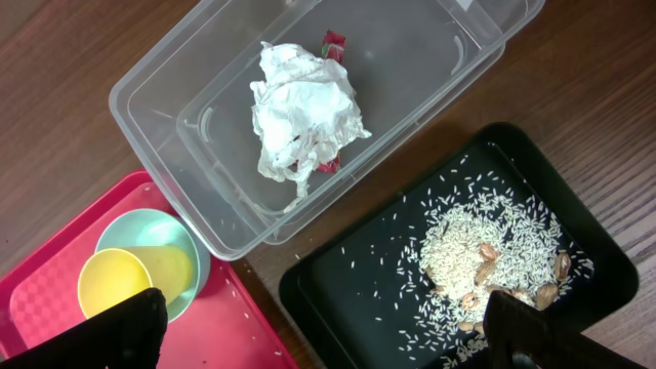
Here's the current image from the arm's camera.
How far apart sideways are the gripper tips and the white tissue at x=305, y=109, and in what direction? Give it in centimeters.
left 2.0 centimeters
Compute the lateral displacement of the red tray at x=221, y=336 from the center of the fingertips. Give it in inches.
left 4.5 inches
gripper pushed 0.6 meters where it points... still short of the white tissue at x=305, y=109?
no
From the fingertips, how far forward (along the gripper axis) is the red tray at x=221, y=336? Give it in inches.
7.5 inches
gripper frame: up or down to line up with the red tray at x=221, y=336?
down
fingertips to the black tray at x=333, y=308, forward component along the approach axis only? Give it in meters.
0.192 meters
